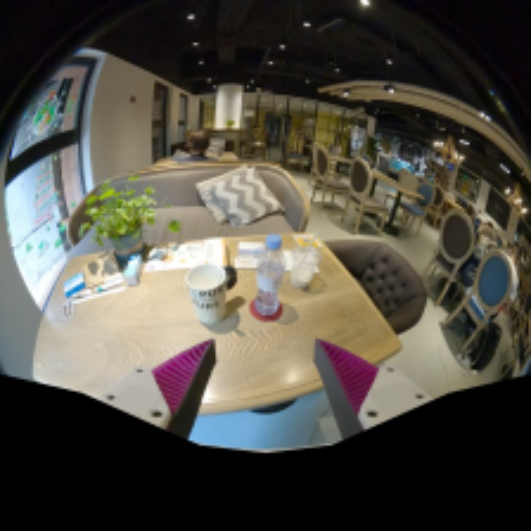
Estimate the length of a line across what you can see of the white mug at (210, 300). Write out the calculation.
True span ≈ 13.8 cm
Edge pixels: (210, 266), (210, 323)
Span in the image = 323 − 266 = 57 px
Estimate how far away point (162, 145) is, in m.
3.434
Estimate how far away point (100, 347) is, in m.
0.365
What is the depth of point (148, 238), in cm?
113.5
